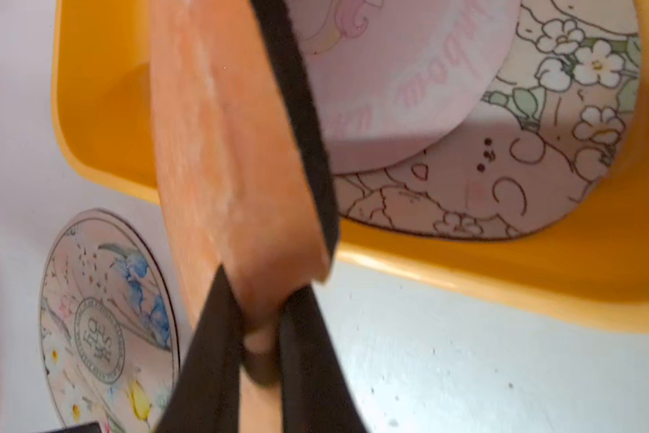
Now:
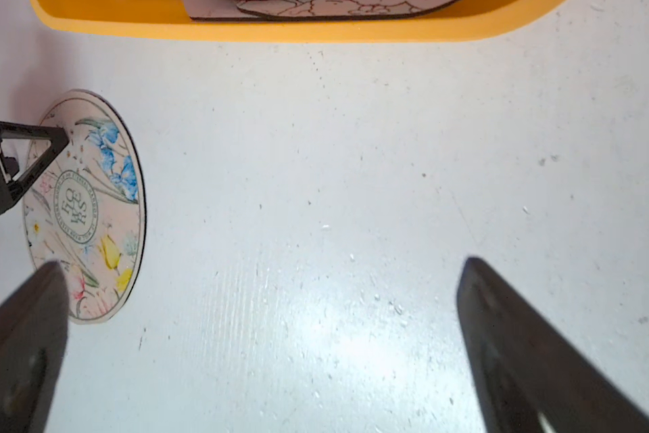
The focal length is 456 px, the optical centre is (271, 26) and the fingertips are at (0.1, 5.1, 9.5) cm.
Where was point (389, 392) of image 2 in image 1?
out of view
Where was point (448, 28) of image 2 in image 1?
[578, 307]
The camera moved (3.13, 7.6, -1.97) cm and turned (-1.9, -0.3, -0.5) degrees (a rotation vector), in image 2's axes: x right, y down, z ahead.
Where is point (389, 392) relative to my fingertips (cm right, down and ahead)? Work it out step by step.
Same point in image 1: out of view, so can't triangulate
Depth ~ 23.4 cm
Right of the camera ~ 6.1 cm
Down from the camera ~ 17.6 cm
Offset = (right, down, depth) - fingertips = (6.1, 17.6, 23.4) - (0.1, 5.1, 9.5) = (6.0, 12.5, 13.9) cm
If I closed now, would that point be between the fingertips? no
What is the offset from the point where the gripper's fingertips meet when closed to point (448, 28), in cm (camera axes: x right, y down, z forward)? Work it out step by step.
Same point in image 1: (578, 307)
Lens distortion: small
Corrected for the turn = (578, 307) rotated by (1.9, 0.3, 0.5) degrees = (573, 290)
Shift in y = 290 - 28 = 262 px
Pixels from centre = 290 - 26 = 264 px
Depth = (focal length * move down - pixels from centre * move ahead) / shift = (456 * 7.6 - 264 * (-1.97)) / 262 = (3465.6 - (-520.08)) / 262 = 3985.68 / 262 = 15.2 cm
Right of the camera = (x - centre x) * depth / focal length = (448 - 271) * 15.2 / 456 = 5.9 cm
Down from the camera = (y - centre y) * depth / focal length = (28 - 26) * 15.2 / 456 = 0.1 cm
Offset = (right, down, depth) - fingertips = (5.9, 0.1, 15.2) - (0.1, 5.1, 9.5) = (5.8, -5.0, 5.7) cm
If I closed now, would that point be between the fingertips? no
